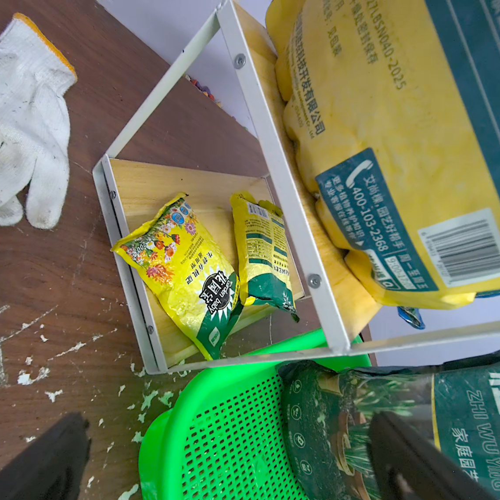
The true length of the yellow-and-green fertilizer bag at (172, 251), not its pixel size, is 13.7 cm.
